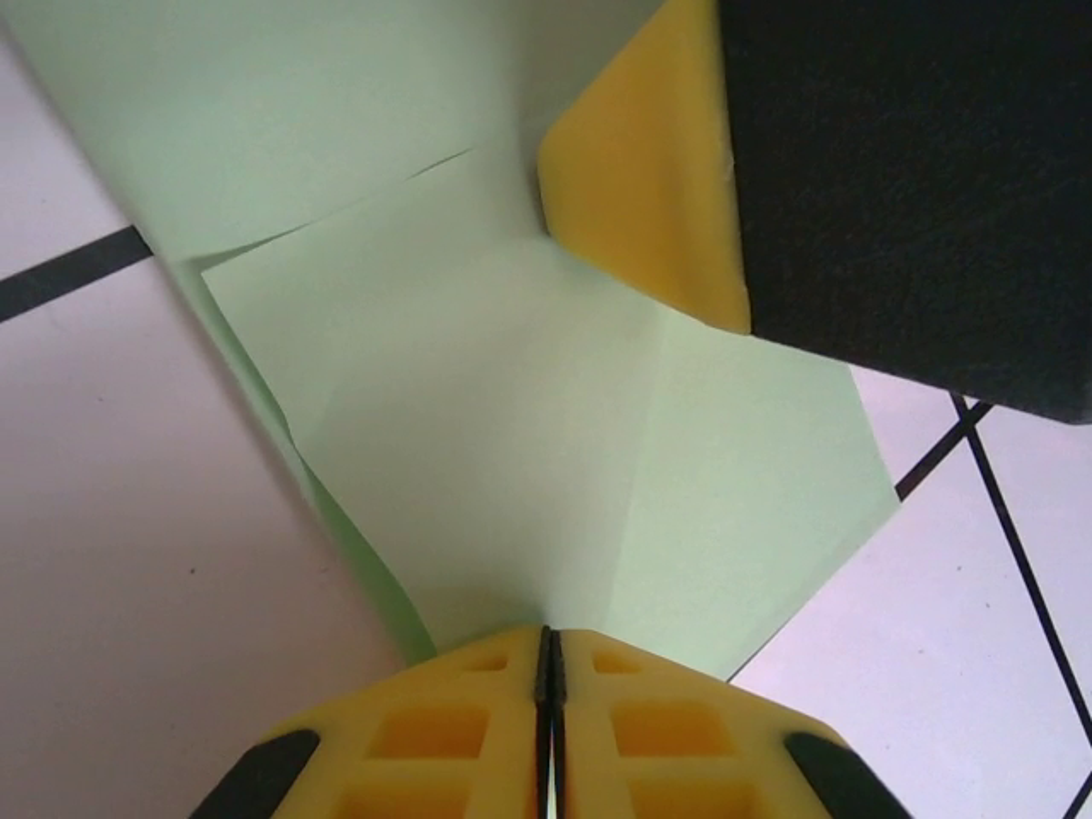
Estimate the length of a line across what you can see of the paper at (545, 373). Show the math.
True size ≈ 9.5 cm
Endpoints: (408, 181), (748, 655)
Size in pixels = √((748 - 408)² + (655 - 181)²) = 583 px
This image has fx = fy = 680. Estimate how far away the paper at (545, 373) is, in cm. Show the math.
Depth = focal length × true size / size in pixels = 680 × 9.5 / 583 = 11.1 cm
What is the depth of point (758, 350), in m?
0.120
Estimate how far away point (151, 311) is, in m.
0.078
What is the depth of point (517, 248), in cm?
9.9
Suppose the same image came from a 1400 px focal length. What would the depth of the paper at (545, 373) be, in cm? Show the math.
Depth = focal length × true size / size in pixels = 1400 × 9.5 / 583 = 22.8 cm
